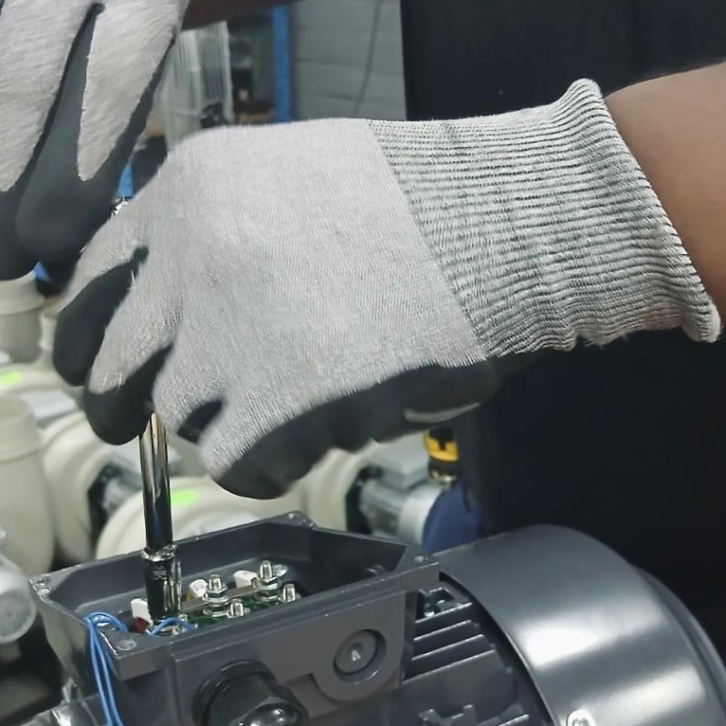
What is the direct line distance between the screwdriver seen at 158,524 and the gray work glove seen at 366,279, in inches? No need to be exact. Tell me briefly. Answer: 4 inches or so.
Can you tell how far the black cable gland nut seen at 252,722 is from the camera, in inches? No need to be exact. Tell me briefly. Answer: Looks like 16 inches.
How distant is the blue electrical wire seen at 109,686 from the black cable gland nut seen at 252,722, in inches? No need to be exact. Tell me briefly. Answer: Looks like 2 inches.
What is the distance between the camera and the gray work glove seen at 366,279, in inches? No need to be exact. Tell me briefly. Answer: I'd say 16 inches.
